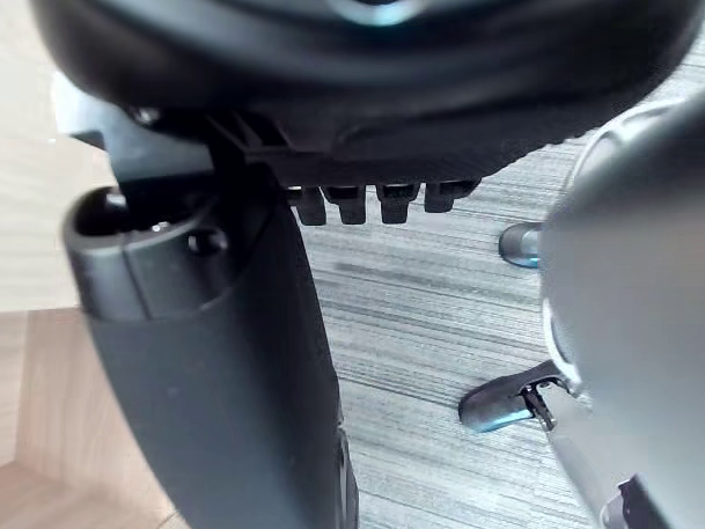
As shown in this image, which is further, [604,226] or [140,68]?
[604,226]

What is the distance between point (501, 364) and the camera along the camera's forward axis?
546 millimetres

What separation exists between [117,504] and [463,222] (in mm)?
762

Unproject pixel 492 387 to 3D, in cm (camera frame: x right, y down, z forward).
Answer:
(21.7, 19.1, 53.4)

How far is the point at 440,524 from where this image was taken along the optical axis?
561 mm

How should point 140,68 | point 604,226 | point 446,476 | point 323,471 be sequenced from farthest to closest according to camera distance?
1. point 446,476
2. point 604,226
3. point 323,471
4. point 140,68

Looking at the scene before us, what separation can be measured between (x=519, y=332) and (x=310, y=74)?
57.9cm

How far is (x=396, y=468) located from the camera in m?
0.579

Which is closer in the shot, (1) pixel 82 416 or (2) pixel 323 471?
(2) pixel 323 471

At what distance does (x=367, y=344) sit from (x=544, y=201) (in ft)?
1.189

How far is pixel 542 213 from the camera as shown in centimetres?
53.8

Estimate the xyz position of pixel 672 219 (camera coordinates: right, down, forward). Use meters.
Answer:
(0.088, -0.012, 0.094)

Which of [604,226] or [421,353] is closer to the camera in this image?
[604,226]

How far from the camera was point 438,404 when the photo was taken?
56.7cm

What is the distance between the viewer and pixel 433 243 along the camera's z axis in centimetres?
57.4

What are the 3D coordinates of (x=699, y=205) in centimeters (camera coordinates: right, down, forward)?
(9.0, -1.5, 8.8)

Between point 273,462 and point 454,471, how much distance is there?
0.610 metres

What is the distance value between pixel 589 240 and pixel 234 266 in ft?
0.421

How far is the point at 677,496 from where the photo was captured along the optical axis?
95 millimetres

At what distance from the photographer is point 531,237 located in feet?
1.660

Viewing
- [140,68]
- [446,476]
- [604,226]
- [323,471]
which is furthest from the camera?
[446,476]

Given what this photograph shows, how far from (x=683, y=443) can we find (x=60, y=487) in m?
0.872

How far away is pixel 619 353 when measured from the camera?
110mm
